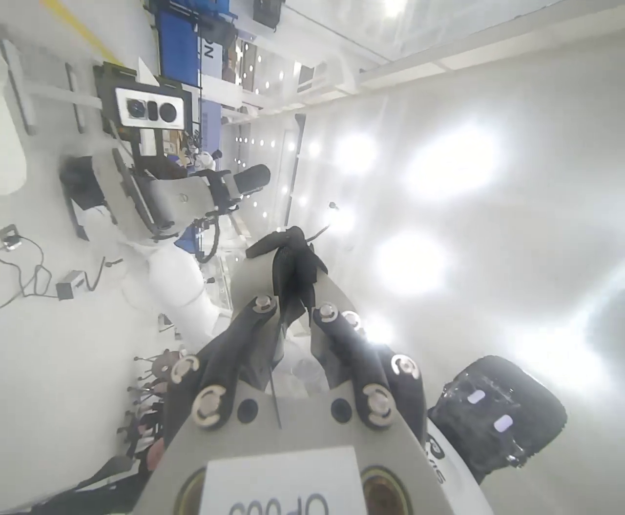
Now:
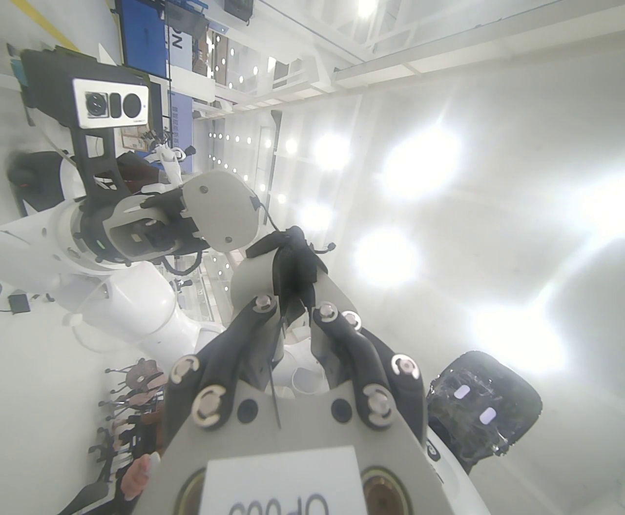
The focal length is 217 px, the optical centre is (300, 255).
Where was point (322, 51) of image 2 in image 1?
[347, 54]
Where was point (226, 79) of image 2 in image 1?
[253, 85]
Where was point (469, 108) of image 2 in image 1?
[506, 105]
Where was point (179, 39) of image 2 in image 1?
[211, 49]
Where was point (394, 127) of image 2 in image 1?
[421, 126]
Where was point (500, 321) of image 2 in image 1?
[537, 335]
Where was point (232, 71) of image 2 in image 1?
[259, 78]
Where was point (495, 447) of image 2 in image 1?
[510, 457]
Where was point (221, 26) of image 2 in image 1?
[249, 35]
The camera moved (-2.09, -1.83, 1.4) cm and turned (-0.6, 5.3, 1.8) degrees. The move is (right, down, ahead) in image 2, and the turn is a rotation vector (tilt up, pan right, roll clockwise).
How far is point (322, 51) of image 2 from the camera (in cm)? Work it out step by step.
In image 1: (347, 54)
Lens distortion: small
Corrected for the turn = (347, 54) rotated by (0.6, -5.3, -1.8) degrees = (320, 52)
Shift in x = 320 - 322 = -2 px, too small to triangulate
Depth by eye: about 484.2 cm
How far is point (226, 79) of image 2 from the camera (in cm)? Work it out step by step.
In image 1: (253, 85)
Lens distortion: small
Corrected for the turn = (253, 85) rotated by (0.6, -5.3, -1.8) degrees = (225, 79)
Shift in x = 225 - 226 = -1 px, too small to triangulate
Depth by eye: about 602.6 cm
